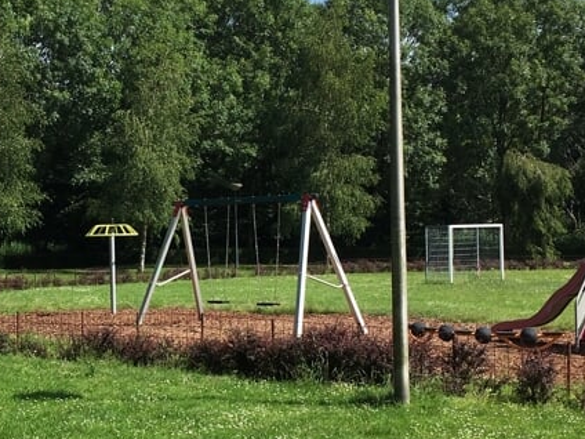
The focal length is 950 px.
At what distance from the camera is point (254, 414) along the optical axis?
906 centimetres

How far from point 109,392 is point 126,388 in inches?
13.1

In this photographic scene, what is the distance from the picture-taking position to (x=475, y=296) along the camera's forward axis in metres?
27.0

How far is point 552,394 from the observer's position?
1027 centimetres

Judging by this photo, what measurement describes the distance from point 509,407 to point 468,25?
1881 inches

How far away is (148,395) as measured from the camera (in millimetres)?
10182

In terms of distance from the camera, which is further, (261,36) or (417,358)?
(261,36)

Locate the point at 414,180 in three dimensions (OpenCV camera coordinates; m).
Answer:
(6.46, -2.16, 53.34)

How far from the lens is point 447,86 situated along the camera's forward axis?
185 feet

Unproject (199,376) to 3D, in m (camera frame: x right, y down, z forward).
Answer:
(-1.15, 1.93, 11.76)

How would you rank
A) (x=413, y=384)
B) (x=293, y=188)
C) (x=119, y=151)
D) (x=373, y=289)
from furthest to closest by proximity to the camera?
(x=293, y=188), (x=119, y=151), (x=373, y=289), (x=413, y=384)

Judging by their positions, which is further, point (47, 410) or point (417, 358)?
point (417, 358)

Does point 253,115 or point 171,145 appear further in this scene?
point 253,115

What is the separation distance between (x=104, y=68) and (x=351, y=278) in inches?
711

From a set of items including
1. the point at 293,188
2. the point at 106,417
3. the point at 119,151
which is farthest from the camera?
the point at 293,188

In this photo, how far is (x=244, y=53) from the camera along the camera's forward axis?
5432 centimetres

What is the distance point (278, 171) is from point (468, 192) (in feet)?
38.6

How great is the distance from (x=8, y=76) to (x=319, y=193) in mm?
16074

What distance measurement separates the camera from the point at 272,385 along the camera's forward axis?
35.8 feet

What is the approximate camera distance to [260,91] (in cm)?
5225

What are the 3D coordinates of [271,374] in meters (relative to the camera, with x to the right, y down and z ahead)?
(-0.28, 1.87, 11.66)

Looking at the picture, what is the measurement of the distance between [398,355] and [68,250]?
1777 inches

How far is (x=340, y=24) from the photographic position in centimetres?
4841
